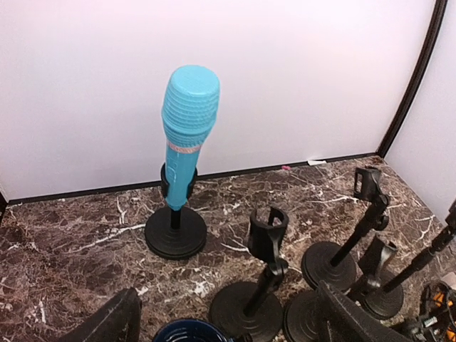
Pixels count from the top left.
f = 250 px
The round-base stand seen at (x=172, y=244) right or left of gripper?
left
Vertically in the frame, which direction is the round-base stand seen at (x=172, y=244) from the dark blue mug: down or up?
up
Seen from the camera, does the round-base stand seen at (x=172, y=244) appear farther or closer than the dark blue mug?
farther
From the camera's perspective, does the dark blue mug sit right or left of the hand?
left
